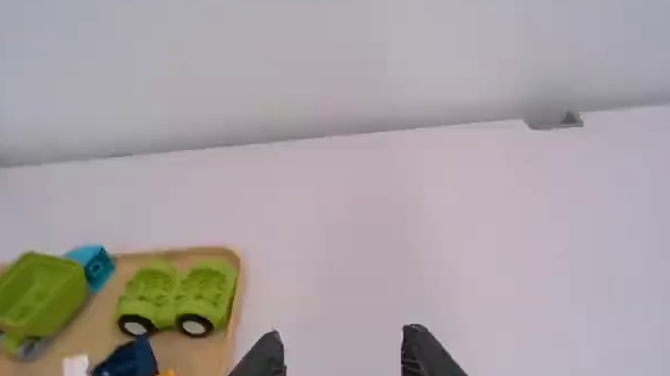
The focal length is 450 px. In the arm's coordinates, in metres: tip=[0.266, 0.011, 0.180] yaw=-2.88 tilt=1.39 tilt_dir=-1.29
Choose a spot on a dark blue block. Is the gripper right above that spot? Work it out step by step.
Dark blue block: at (130, 364)
Going straight down, the gripper lands: below the image
Gap right in the image ≈ -0.170 m
Gap up in the image ≈ 0.117 m
Image right, in the arm's axes = (cos(yaw), sin(yaw)) = (cos(-2.88), sin(-2.88)) = (-0.966, -0.259)
Image up, in the arm's axes = (-sin(yaw), cos(yaw)) = (0.259, -0.966)
Move = gap right × image right + gap up × image up = -0.170 × (-0.966, -0.259) + 0.117 × (0.259, -0.966) = (0.195, -0.069) m
Goal = tip + move = (0.266, 0.011) + (0.195, -0.069) = (0.461, -0.058) m
Distance to move = √(0.195² + (-0.069)²) = 0.207 m
Lined up (within 0.02 m)? 0.207 ≥ 0.02, so no
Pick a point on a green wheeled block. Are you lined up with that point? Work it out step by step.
Green wheeled block: at (179, 299)
Going straight down, the gripper lands: below the image
Gap right in the image ≈ -0.154 m
Gap up in the image ≈ 0.179 m
Image right, in the arm's axes = (cos(yaw), sin(yaw)) = (cos(-2.88), sin(-2.88)) = (-0.966, -0.259)
Image up, in the arm's axes = (-sin(yaw), cos(yaw)) = (0.259, -0.966)
Move = gap right × image right + gap up × image up = -0.154 × (-0.966, -0.259) + 0.179 × (0.259, -0.966) = (0.195, -0.133) m
Goal = tip + move = (0.266, 0.011) + (0.195, -0.133) = (0.461, -0.122) m
Distance to move = √(0.195² + (-0.133)²) = 0.236 m
Lined up (within 0.02 m)? 0.236 ≥ 0.02, so no
